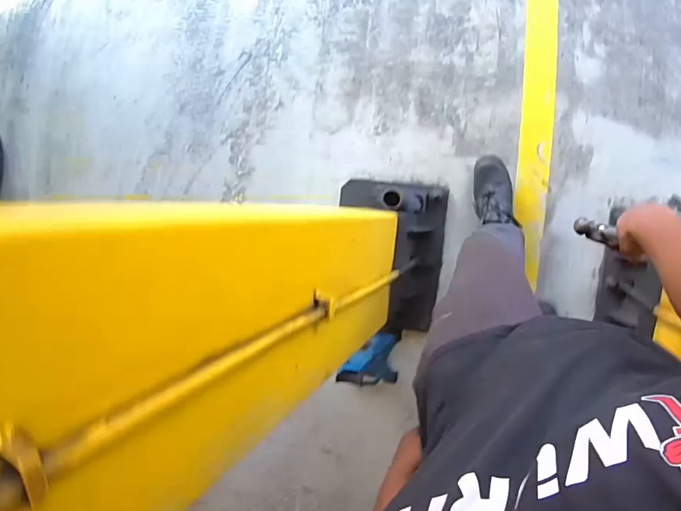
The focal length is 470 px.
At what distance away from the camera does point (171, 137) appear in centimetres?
160.4

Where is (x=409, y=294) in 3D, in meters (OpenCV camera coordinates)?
(0.211, 0.119, 1.411)

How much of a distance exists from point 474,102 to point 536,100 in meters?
0.191

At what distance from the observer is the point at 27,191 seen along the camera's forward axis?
1.943 m

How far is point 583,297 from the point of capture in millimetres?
1240

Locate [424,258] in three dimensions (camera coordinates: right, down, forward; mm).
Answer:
(247, 10, 1354)

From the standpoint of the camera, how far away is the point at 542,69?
3.991 feet

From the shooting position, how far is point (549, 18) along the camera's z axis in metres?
1.173

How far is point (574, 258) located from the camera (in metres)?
1.245

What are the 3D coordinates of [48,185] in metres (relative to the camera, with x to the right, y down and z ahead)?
(-1.389, -0.322, 1.859)

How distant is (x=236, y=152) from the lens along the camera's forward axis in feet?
5.033

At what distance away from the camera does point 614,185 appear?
3.922ft

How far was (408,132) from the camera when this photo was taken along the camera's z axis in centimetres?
137.5
